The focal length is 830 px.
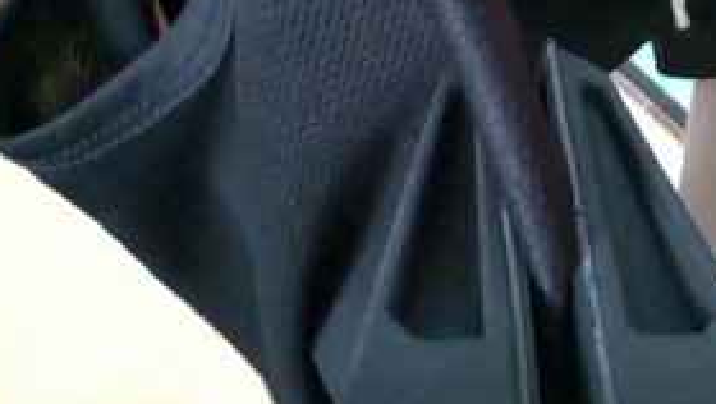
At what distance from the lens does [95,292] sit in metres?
1.55

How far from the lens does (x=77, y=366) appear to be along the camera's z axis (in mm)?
1473

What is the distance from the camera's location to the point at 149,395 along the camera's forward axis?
1.42m

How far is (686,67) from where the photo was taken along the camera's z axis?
2.441 feet

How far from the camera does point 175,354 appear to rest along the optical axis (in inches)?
57.15

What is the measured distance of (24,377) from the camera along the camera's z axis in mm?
1483
